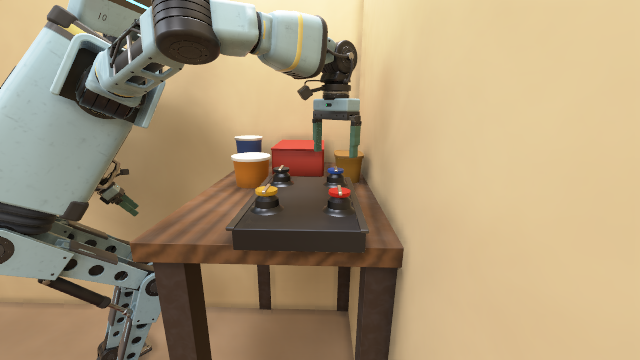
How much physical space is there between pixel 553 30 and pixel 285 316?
142.8 centimetres

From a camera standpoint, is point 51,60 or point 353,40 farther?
point 353,40

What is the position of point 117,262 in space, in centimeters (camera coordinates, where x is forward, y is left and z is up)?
(79.0, 60.8, -24.8)

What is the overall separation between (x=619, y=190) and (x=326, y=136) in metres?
1.029

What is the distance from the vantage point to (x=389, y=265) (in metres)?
0.464

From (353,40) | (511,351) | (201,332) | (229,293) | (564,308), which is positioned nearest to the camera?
(564,308)

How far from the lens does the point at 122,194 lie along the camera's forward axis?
1.010m

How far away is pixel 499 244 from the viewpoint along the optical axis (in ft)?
0.688

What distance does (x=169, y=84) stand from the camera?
108.5 centimetres

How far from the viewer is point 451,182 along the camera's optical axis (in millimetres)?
290

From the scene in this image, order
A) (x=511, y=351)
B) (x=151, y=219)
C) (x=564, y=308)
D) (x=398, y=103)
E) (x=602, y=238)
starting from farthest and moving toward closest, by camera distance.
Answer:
(x=151, y=219)
(x=398, y=103)
(x=511, y=351)
(x=564, y=308)
(x=602, y=238)

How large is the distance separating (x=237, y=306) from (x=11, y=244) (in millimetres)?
950

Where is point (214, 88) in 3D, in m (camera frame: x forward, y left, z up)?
(1.086, 0.436, 0.378)

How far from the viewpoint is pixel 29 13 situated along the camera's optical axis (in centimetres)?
102.4

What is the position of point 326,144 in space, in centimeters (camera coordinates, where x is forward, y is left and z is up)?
(113.9, -2.8, 15.4)

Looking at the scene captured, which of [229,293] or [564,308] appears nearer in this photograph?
[564,308]

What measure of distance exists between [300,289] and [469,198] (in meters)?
1.233

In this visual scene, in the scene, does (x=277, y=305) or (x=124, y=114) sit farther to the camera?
(x=277, y=305)

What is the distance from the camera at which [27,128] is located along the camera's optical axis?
592 millimetres

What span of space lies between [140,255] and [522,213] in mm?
552

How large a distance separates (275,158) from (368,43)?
49.1cm

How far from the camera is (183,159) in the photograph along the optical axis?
1.167 m

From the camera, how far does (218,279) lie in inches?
52.32
